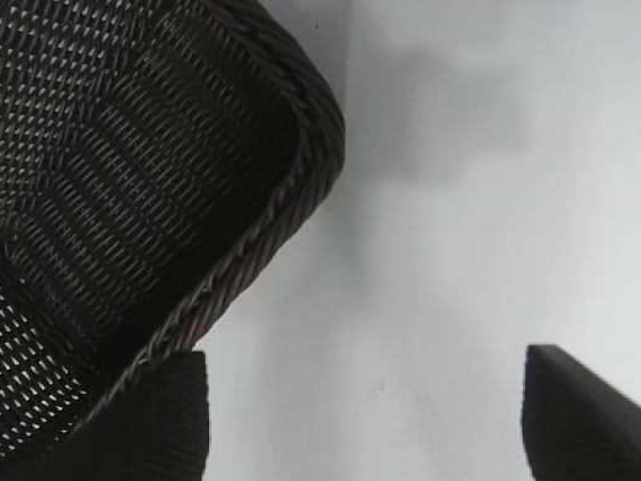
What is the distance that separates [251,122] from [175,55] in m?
0.06

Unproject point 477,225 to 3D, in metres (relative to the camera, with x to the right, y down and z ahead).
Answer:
(0.075, -0.007, 0.295)

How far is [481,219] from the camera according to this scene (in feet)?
0.96

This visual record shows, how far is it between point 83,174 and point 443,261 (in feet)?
0.71

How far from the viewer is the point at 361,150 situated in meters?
0.32

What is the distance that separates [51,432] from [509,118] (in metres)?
0.30

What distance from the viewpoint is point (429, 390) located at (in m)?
0.31

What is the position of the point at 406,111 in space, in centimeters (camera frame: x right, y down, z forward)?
(4.2, -6.3, 30.5)

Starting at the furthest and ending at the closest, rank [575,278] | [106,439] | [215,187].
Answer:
[215,187], [575,278], [106,439]

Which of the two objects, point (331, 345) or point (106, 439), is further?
point (331, 345)

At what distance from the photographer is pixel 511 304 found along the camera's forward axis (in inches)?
11.46

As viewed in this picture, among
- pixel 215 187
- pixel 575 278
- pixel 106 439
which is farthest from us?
pixel 215 187

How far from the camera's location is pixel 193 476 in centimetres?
11.5

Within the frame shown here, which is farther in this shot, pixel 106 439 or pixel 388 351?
pixel 388 351

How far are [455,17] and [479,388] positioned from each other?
17.6 centimetres

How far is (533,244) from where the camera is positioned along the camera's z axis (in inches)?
11.25

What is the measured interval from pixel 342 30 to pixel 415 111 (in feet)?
0.19

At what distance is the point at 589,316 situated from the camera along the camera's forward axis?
0.912 ft

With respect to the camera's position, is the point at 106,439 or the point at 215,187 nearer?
the point at 106,439

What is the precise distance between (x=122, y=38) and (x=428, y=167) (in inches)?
7.16

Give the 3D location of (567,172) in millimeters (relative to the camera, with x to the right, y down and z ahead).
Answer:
(111, -30, 278)

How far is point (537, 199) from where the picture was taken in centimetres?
28.4

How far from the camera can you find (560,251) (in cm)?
28.1
